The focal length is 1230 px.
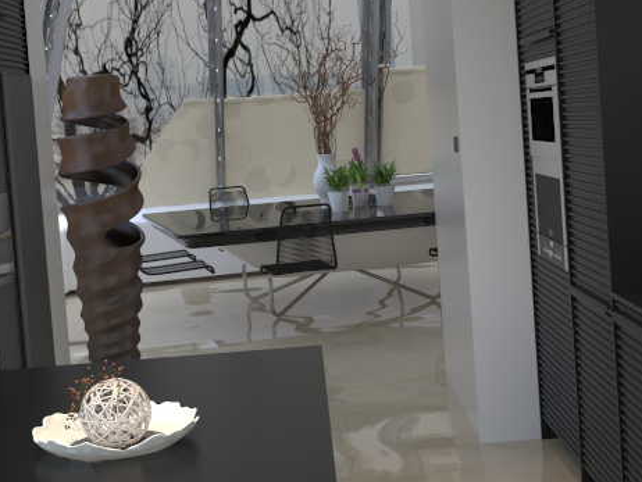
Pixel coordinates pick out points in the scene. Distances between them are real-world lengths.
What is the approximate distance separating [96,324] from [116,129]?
1.15 meters

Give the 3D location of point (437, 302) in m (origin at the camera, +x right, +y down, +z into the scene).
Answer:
(0.90, 0.47, 9.55)

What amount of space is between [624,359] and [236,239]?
16.0 feet

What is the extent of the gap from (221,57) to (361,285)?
2.58 metres

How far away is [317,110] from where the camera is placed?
379 inches

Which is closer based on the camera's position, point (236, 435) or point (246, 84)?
point (236, 435)

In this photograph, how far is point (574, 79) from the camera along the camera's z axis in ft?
14.1

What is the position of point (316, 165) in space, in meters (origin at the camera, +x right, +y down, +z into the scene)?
(-0.05, -0.76, 12.43)

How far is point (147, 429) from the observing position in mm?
2627

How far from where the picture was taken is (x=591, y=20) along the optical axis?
13.1 ft

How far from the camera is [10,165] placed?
18.9 feet

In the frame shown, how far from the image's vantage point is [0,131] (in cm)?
565

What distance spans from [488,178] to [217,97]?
6.85m

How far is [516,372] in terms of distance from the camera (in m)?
5.46

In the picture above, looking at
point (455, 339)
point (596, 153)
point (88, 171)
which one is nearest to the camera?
point (596, 153)

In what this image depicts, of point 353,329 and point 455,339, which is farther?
point 353,329

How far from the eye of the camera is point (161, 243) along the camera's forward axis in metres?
11.7

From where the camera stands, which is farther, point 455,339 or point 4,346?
point 455,339

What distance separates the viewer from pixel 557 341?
499 centimetres

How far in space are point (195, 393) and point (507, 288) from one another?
8.91ft

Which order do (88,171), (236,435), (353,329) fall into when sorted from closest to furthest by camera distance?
(236,435) → (88,171) → (353,329)

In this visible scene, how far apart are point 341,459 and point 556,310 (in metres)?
1.17

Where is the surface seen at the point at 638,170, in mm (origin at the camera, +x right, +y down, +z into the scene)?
(1027, -229, 3952)
